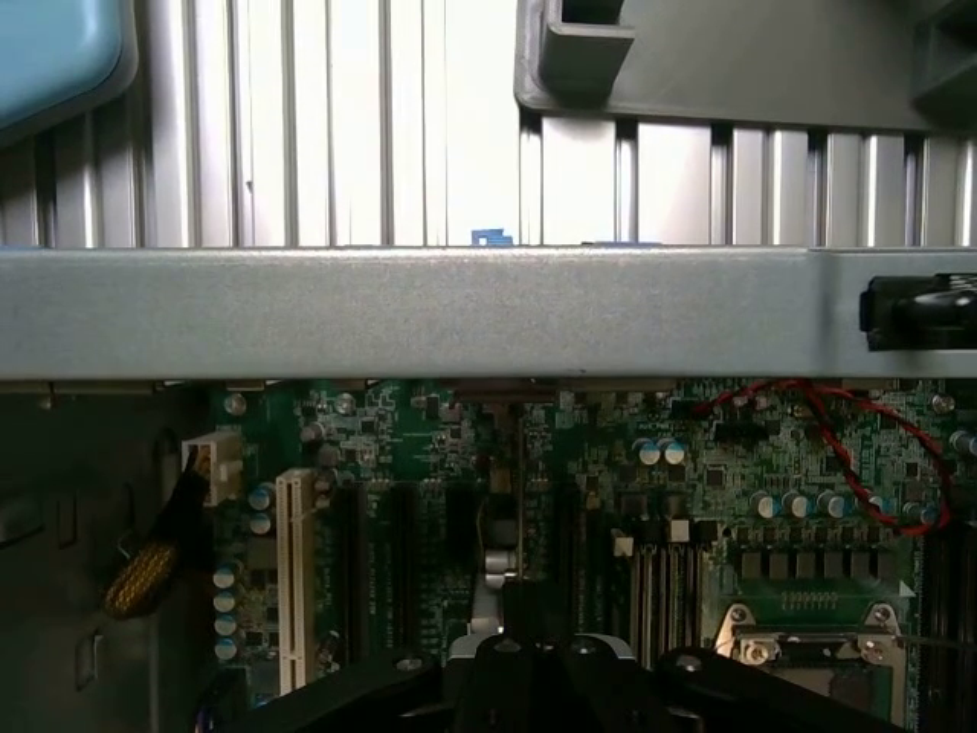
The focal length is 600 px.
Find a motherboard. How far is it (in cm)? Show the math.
Position in the image: (377, 526)
Opposite edges: (214, 532), (923, 557)
Span in pixels = sqrt((923 - 214)^2 + (557 - 532)^2) = 709 px
Actual span: about 27.6 cm
Depth = focal length * actual span / span in pixels = 600 * 27.6 / 709 = 23.4 cm
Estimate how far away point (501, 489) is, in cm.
22.6
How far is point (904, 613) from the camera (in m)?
0.233
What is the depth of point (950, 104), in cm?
23.7
